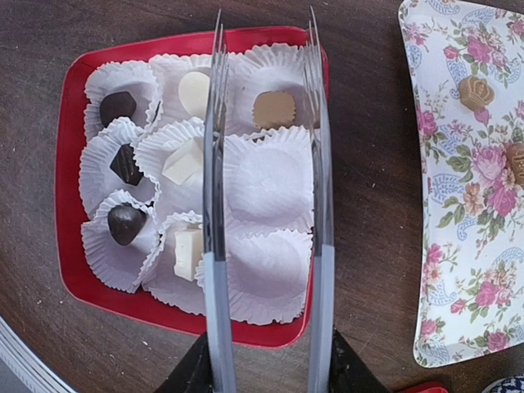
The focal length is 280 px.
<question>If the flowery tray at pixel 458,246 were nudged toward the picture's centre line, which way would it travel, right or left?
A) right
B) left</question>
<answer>B</answer>
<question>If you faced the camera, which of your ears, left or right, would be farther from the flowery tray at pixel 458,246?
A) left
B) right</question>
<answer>B</answer>
